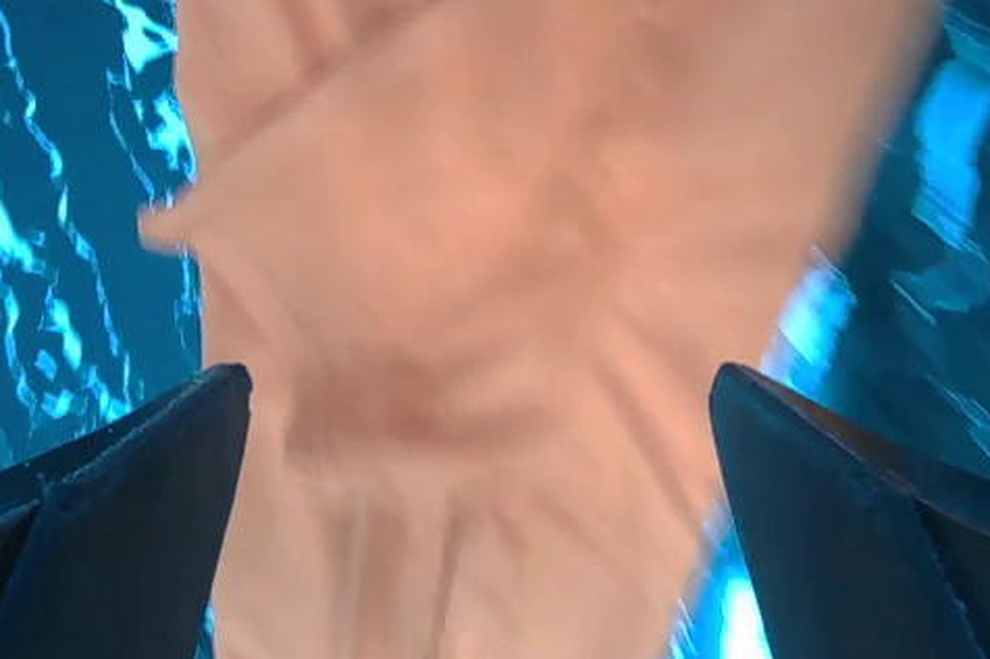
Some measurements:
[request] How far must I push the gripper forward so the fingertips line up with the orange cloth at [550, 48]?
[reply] Something like 13.2 cm.
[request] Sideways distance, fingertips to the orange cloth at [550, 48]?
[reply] Roughly 2.2 cm to the right.
